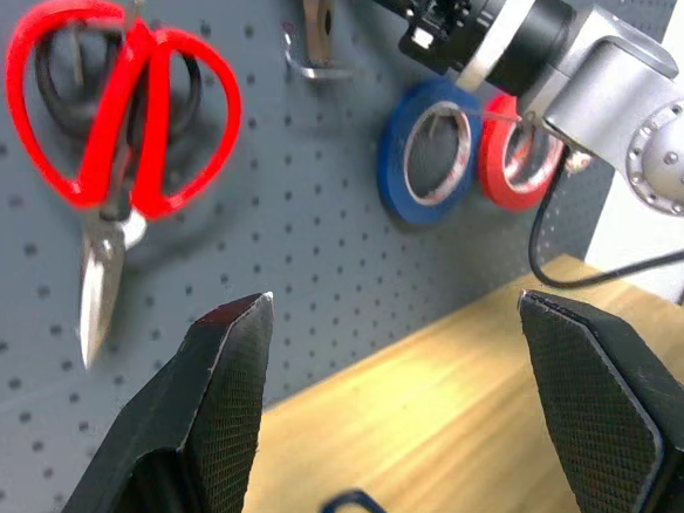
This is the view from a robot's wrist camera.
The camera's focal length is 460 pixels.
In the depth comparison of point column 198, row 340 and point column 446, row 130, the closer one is point column 198, row 340.
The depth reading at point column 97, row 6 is 17.4 centimeters.
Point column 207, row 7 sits 23.2 centimeters from the camera.
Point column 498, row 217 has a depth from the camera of 48.2 centimeters.
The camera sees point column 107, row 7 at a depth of 17.6 centimeters.
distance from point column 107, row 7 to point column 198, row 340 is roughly 15.8 centimeters
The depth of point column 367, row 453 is 34.6 centimeters.
